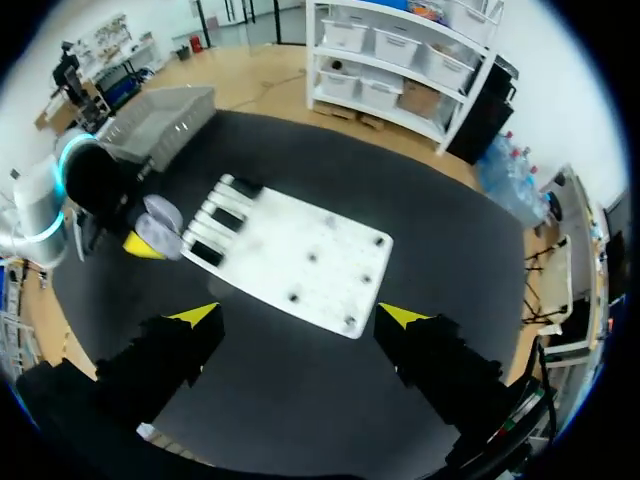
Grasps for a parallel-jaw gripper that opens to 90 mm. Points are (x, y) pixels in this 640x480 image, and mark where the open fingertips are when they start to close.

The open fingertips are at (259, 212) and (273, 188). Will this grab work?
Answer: No

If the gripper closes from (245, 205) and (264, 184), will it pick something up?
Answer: Yes

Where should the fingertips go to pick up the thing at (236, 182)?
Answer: [[225, 204], [265, 176]]

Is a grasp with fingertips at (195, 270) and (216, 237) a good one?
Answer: Yes

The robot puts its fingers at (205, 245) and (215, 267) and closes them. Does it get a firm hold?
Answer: No

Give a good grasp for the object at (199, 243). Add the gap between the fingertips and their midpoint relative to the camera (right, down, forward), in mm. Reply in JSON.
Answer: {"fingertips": [[203, 268], [217, 244]], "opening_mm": 42, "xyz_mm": [-139, 33, 282]}

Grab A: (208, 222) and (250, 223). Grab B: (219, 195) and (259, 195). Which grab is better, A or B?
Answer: A

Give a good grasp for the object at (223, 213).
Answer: [[222, 235], [234, 209]]

